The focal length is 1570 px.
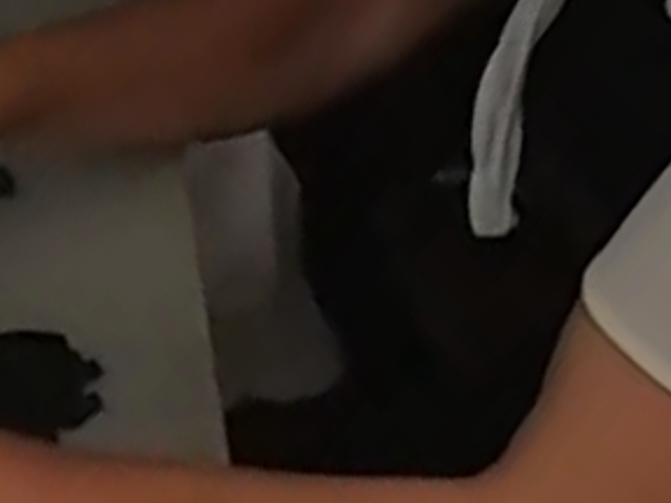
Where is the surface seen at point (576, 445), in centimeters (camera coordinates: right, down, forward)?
(5.5, 4.4, 36.2)

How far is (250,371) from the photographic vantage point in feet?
3.26

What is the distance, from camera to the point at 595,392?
36.5 centimetres

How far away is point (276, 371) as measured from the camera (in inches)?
39.24

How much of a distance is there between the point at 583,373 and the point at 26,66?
1.031 ft

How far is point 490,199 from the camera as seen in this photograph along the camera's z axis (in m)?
0.57

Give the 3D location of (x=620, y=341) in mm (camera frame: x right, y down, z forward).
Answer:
(66, 21, 364)

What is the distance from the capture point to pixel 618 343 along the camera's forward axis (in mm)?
364

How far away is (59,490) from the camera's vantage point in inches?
14.39

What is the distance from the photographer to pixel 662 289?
1.182 feet

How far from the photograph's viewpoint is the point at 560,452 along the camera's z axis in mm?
363

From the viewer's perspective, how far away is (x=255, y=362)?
3.262ft

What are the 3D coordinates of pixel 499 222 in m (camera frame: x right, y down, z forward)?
(0.059, -0.011, 0.568)

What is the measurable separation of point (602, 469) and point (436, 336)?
0.57 m
